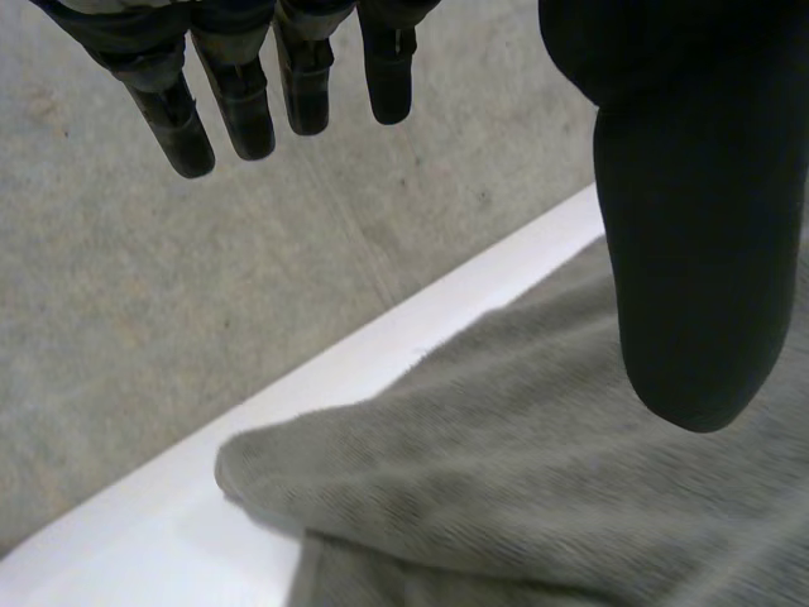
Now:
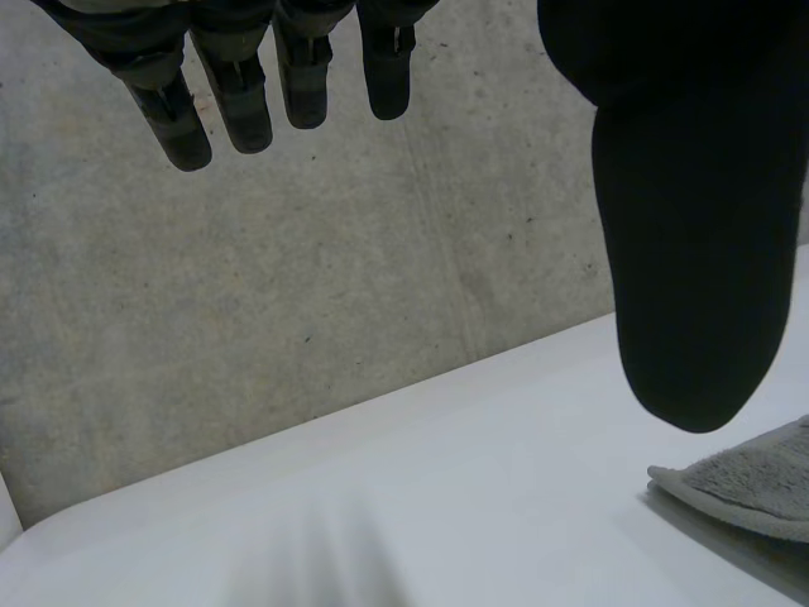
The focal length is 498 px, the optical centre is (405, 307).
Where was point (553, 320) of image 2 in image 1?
[457, 253]
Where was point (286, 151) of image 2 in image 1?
[155, 139]
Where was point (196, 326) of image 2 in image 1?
[109, 337]
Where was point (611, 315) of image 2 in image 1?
[509, 237]
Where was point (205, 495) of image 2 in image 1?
[161, 496]
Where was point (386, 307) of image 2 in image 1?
[296, 276]
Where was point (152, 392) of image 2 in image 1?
[82, 411]
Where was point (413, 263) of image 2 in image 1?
[314, 228]
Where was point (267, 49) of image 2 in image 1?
hidden
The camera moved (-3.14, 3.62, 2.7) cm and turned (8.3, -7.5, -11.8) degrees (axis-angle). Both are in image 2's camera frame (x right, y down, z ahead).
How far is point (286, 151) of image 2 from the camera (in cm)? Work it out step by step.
Match in image 1: (155, 139)
Lens distortion: small
Without the rotation = (155, 139) rotated by (-8.3, 7.5, 11.8) degrees = (268, 185)
Shift in y = 185 − 151 = 34 px
Pixels from centre = 185 − 307 = -122 px
Depth = (focal length × move down − pixels from centre × move ahead) ÷ shift = (498 × 3.62 − (-122) × 2.7) ÷ 34 = (1802.76 − (-329.4)) ÷ 34 = 2132.16 ÷ 34 = 62.7 cm
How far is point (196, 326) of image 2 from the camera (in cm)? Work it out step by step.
Match in image 1: (109, 337)
Lens distortion: small
Without the rotation = (109, 337) rotated by (-8.3, 7.5, 11.8) degrees = (181, 354)
Shift in y = 354 − 326 = 28 px
Pixels from centre = 354 − 307 = 47 px
Depth = (focal length × move down − pixels from centre × move ahead) ÷ shift = (498 × 3.62 − 47 × 2.7) ÷ 28 = (1802.76 − 126.9) ÷ 28 = 1675.86 ÷ 28 = 59.9 cm
